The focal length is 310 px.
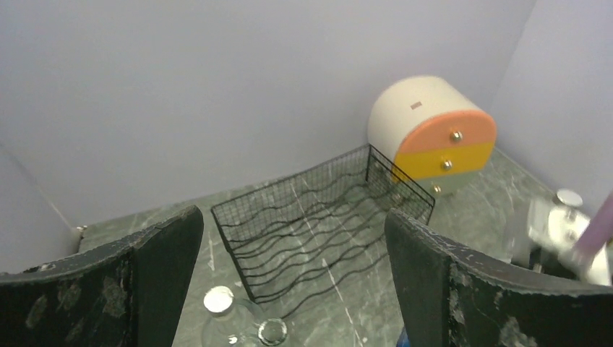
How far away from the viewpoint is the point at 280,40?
2.042ft

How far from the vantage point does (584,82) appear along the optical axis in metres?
0.69

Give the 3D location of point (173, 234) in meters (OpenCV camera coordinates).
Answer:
(-0.048, 0.022, 0.114)

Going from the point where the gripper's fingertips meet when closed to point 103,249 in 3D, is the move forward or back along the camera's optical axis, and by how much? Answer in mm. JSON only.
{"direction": "back", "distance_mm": 58}

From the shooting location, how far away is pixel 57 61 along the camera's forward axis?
0.53m

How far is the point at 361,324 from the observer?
55.8 centimetres

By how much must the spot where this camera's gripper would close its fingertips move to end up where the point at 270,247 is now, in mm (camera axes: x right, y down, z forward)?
(-70, 140, 535)

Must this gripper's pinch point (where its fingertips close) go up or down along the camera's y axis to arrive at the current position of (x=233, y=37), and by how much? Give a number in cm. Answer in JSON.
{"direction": "up", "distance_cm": 28.0}

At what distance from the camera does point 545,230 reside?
17.6cm

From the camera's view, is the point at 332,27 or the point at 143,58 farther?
the point at 332,27

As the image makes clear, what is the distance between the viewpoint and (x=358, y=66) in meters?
0.71

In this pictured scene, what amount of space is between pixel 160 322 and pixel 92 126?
2.127 feet

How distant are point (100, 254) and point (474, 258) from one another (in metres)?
0.10

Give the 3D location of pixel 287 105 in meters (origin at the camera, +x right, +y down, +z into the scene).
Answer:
(-0.042, -0.160, 0.720)

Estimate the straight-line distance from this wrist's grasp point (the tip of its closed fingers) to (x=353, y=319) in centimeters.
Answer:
49.2

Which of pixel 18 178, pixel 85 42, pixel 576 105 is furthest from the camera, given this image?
pixel 576 105

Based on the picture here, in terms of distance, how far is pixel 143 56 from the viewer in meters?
0.56

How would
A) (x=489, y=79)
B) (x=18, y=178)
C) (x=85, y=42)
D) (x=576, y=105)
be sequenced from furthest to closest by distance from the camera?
1. (x=489, y=79)
2. (x=576, y=105)
3. (x=18, y=178)
4. (x=85, y=42)

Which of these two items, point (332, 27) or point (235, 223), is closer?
point (332, 27)

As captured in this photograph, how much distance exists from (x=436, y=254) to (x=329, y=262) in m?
0.58

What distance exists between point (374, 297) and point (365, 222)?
180mm

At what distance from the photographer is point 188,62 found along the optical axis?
594 mm

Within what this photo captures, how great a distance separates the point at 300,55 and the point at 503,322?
2.156 ft

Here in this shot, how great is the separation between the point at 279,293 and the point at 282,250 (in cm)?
9.8

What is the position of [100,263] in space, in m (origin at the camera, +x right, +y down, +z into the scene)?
(-0.051, 0.022, 0.077)

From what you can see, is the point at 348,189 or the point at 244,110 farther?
the point at 348,189

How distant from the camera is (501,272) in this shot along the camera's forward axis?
0.247 ft
